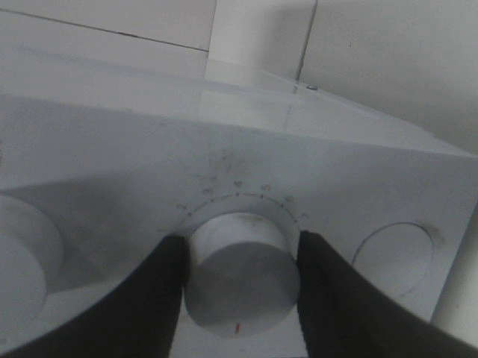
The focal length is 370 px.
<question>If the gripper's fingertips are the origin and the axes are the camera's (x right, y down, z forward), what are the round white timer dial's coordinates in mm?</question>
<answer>0, 0, -11</answer>
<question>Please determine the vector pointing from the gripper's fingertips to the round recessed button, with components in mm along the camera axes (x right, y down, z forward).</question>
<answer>60, 4, 23</answer>
